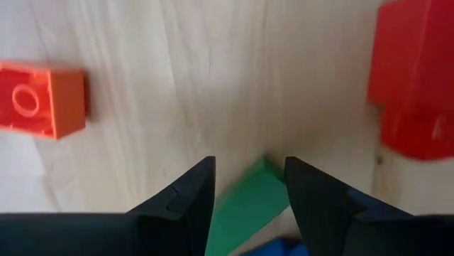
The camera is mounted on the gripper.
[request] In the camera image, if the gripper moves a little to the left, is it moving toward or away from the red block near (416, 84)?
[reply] Away from.
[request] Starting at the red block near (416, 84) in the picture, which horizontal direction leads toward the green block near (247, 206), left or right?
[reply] Left.
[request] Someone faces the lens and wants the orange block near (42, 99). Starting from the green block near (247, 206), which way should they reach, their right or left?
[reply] Right.
